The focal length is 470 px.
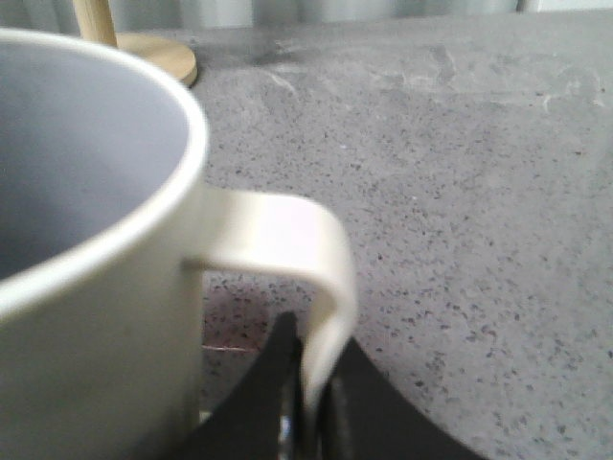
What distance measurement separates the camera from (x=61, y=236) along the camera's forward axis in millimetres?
106

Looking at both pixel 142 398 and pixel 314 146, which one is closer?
pixel 142 398

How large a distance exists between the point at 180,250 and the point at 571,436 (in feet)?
0.386

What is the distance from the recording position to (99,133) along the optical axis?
9.2 centimetres

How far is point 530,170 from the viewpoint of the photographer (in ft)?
0.770

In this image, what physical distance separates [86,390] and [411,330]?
0.369ft

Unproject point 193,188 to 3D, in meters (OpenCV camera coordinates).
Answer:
(-0.016, -0.004, 0.063)

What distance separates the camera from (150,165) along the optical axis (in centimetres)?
9.0

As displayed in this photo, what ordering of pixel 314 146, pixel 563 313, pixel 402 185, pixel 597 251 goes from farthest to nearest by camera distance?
pixel 314 146 > pixel 402 185 > pixel 597 251 > pixel 563 313

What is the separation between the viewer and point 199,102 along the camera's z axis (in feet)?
1.014

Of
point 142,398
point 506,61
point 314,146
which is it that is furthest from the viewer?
point 506,61

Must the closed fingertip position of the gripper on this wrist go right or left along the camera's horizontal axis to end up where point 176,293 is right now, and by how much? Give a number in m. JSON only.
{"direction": "left", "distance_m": 0.020}

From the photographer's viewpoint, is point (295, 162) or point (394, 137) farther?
point (394, 137)

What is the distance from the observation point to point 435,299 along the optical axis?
6.47 inches

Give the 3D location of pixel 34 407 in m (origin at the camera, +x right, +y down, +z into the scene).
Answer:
(-0.032, 0.022, 0.055)

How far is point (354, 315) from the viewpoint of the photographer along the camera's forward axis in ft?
0.254

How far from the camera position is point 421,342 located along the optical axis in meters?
0.149

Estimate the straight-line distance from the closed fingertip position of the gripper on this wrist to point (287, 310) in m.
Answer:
0.044

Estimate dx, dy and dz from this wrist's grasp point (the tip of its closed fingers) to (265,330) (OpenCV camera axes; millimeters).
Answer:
(-15, 4, 37)

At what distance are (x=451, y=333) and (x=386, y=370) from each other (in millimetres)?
26

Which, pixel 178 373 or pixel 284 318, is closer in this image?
pixel 178 373

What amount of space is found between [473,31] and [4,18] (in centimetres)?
43.6

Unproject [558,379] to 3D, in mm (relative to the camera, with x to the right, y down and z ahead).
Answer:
(73, 46, 138)

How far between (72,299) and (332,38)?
1.362ft

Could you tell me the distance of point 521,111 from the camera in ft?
0.957

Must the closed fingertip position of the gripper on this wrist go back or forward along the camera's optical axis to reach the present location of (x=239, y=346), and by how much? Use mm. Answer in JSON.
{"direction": "forward", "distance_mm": 31}

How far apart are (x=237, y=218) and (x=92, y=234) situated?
4.7cm
